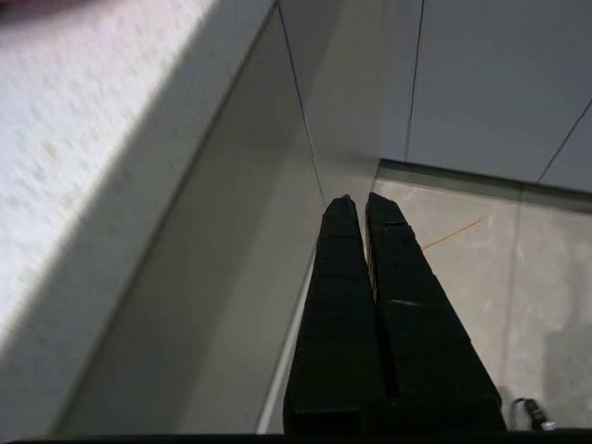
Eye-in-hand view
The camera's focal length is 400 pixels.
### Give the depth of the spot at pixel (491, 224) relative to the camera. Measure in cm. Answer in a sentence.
The spot at pixel (491, 224) lies at roughly 94.7 cm from the camera.

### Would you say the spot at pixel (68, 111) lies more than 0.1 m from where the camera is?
Yes.

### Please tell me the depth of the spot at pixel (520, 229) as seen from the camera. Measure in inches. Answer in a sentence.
Seen from the camera, the spot at pixel (520, 229) lies at a depth of 36.6 in.

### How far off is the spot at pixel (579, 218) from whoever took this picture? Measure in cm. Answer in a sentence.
In this image, the depth of the spot at pixel (579, 218) is roughly 91.4 cm.

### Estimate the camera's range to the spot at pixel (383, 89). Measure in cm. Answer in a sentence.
The spot at pixel (383, 89) has a depth from the camera of 79.0 cm.

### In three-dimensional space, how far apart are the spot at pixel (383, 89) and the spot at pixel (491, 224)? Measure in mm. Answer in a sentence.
The straight-line distance between the spot at pixel (383, 89) and the spot at pixel (491, 224) is 433 mm.

